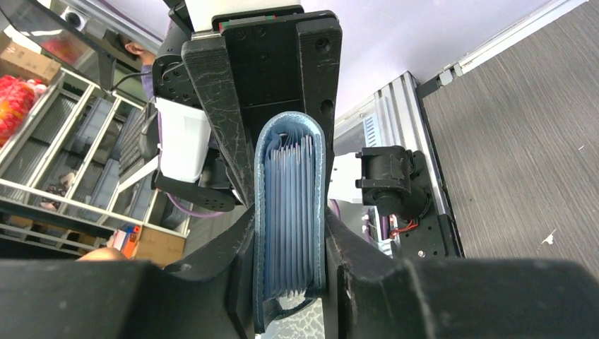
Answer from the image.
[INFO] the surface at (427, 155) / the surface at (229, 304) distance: 53.8cm
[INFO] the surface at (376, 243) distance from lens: 54.1cm
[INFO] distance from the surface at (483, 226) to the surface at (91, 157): 388.3cm
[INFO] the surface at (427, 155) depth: 53.6cm
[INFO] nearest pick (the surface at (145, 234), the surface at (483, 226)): the surface at (483, 226)
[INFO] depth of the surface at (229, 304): 6.1cm
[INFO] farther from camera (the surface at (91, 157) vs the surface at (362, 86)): the surface at (91, 157)
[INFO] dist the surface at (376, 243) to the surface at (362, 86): 36.5cm
